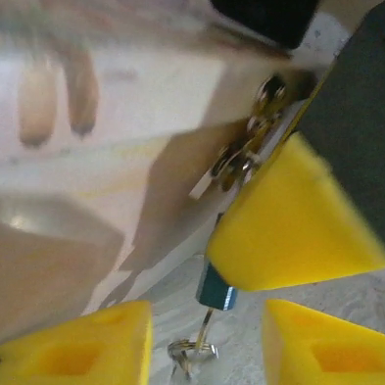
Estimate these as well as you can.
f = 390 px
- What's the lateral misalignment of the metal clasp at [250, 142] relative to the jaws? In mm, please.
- Right by 12 millimetres.
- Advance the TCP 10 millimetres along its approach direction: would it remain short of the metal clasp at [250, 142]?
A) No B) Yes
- B) Yes
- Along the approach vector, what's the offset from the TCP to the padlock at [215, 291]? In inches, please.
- 0.3 inches.
